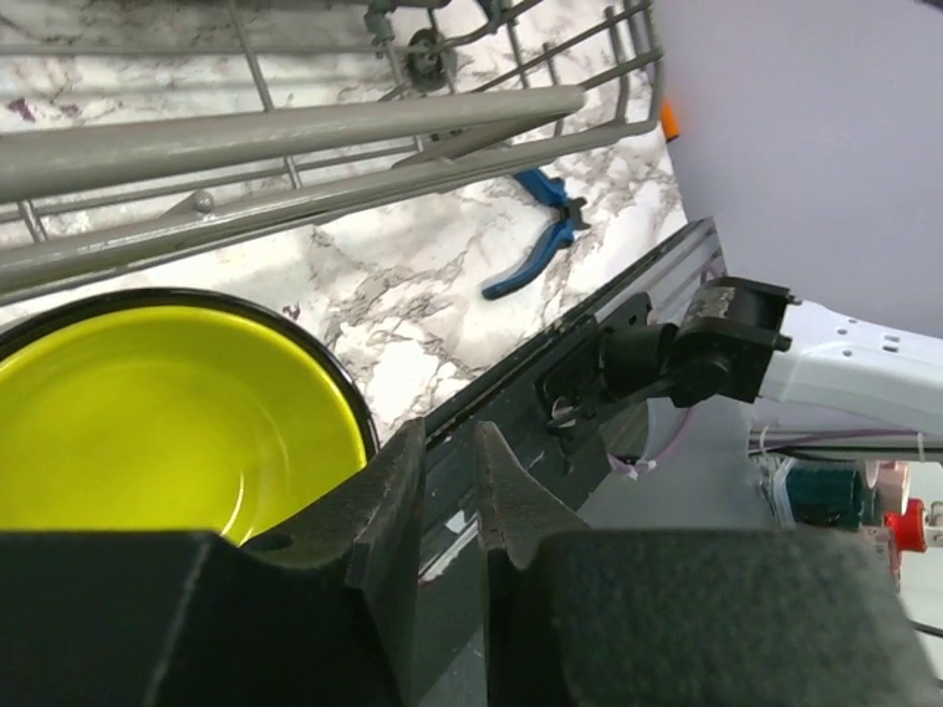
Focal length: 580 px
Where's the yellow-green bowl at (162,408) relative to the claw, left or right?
left
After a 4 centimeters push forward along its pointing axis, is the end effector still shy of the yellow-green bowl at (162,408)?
no
